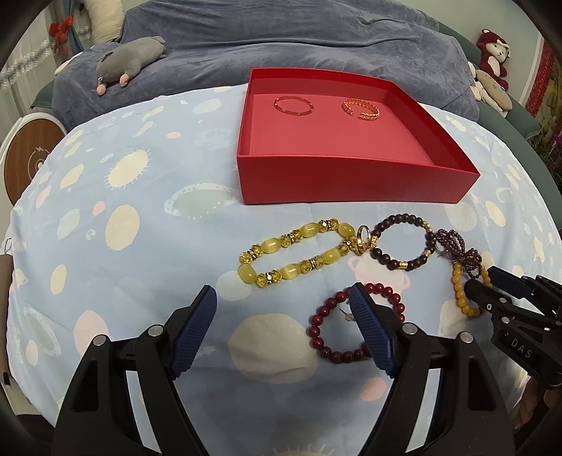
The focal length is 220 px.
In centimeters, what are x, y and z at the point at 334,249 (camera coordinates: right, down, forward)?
(3.8, 1.5, 15.1)

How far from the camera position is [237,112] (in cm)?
26.8

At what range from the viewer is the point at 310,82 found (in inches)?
11.28

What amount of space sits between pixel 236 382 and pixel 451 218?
24.4 cm

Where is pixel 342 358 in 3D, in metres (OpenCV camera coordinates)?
(0.037, 0.081, 0.112)

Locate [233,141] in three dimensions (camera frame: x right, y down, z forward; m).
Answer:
(-0.054, -0.097, 0.226)

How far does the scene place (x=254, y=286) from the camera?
0.460 ft

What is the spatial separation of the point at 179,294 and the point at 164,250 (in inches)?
1.55

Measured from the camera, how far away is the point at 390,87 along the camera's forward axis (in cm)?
28.3

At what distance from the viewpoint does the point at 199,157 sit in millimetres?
209

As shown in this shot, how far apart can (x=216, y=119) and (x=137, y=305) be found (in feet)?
0.799

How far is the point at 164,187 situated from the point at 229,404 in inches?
7.48

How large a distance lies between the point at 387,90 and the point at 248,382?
436 millimetres

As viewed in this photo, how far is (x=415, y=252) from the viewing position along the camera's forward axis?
157 mm

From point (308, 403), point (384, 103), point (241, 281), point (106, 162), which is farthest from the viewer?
point (384, 103)

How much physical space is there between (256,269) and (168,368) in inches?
3.81

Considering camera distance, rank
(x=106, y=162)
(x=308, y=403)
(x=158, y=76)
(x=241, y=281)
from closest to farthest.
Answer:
(x=308, y=403) < (x=241, y=281) < (x=106, y=162) < (x=158, y=76)

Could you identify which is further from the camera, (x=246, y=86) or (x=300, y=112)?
(x=246, y=86)

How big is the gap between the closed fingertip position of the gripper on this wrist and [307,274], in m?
0.024

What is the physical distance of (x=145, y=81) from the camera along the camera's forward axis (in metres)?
0.594

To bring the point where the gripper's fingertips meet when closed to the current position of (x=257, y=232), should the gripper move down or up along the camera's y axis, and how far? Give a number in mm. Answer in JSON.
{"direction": "up", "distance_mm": 32}

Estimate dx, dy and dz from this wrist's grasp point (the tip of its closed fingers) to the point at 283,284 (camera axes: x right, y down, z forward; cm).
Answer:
(0.2, 0.3, 1.1)

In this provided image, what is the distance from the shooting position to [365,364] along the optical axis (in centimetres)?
11.1

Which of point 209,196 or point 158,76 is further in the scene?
point 158,76

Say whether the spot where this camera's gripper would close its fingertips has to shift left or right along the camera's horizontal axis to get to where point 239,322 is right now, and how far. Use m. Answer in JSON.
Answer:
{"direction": "left", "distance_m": 0.026}

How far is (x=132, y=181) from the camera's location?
0.192 meters

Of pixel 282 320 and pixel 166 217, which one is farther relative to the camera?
pixel 166 217
